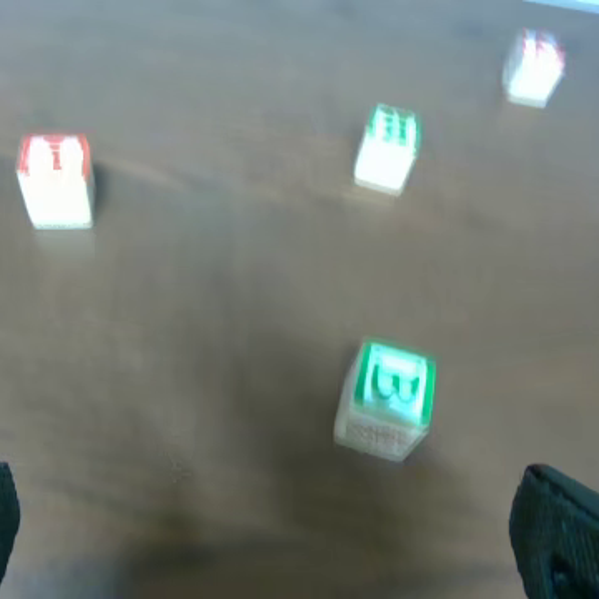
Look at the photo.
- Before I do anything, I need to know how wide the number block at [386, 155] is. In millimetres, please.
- Roughly 31 mm
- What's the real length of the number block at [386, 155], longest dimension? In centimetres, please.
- Roughly 4.8 cm
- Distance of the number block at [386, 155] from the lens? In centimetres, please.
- Roughly 30.5 cm
